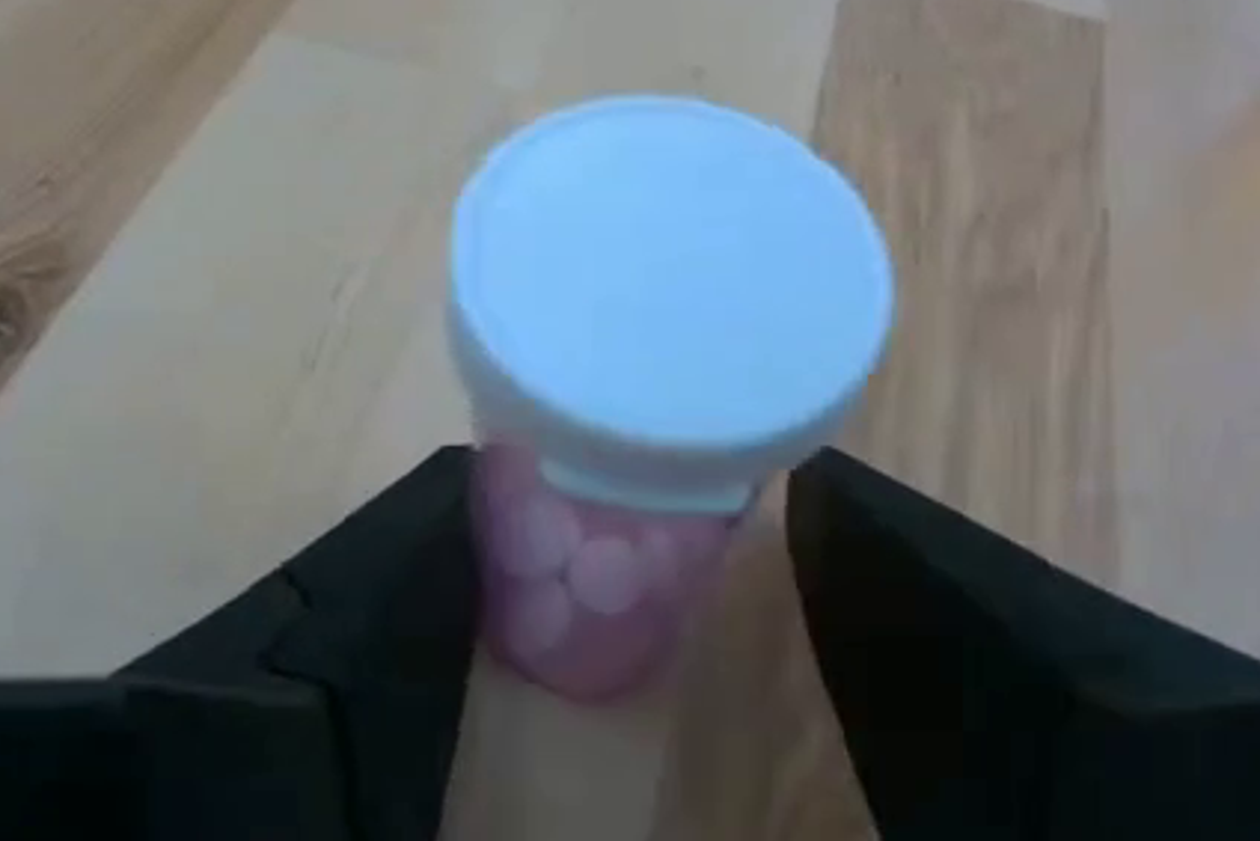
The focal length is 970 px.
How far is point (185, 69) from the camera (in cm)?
15.0
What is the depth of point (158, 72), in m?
0.149
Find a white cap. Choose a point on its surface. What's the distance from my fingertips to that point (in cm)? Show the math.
Where the fingertips would meet: pixel (633, 492), depth ~ 11.0 cm
White cap: pixel (670, 268), depth ~ 5.7 cm
Ahead = object depth - fingertip depth = 5.7 - 11.0 = -5.3 cm
Right of the fingertips ~ -0.3 cm
Down from the fingertips ~ -2.2 cm
Total distance = sqrt(ahead**2 + right**2 + down**2) = sqrt((-5.3)**2 + (-0.3)**2 + (-2.2)**2) = 5.7 cm
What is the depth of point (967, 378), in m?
0.127
